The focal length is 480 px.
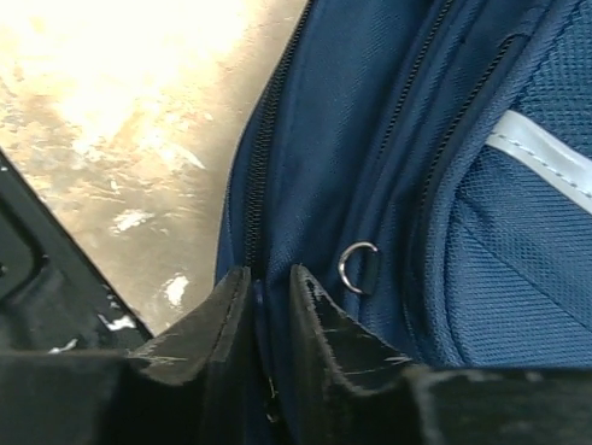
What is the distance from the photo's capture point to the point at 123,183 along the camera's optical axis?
0.198m

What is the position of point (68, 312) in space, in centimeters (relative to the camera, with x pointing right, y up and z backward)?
(-9.5, -3.8, -19.4)

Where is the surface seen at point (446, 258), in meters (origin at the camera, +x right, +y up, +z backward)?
(0.036, -0.009, -0.114)

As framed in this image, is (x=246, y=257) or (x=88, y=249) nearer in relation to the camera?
(x=246, y=257)

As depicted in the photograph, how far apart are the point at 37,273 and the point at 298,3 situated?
15.9 cm

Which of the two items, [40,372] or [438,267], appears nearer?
[40,372]

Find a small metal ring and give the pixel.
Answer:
(359, 267)

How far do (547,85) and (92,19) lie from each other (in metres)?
0.176

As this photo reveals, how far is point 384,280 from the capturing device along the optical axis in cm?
13.1

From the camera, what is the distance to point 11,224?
18.6 centimetres

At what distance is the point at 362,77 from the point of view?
0.518ft

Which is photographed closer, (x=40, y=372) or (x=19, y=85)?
(x=40, y=372)

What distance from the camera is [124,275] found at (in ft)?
0.648

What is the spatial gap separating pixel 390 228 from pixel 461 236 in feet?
0.072

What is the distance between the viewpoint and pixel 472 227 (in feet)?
0.377

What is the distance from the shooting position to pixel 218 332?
9.2cm

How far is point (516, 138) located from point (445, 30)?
0.048m

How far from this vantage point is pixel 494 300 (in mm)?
114
